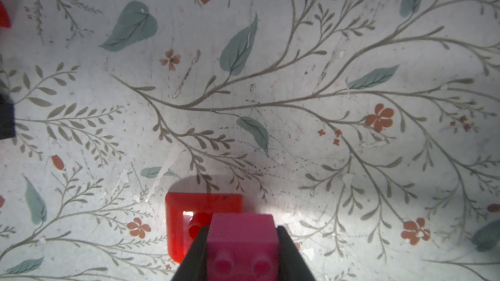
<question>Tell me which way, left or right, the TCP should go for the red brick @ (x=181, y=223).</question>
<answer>Left.</answer>
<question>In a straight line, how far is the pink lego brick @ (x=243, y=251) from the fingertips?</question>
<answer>0.02 meters.</answer>
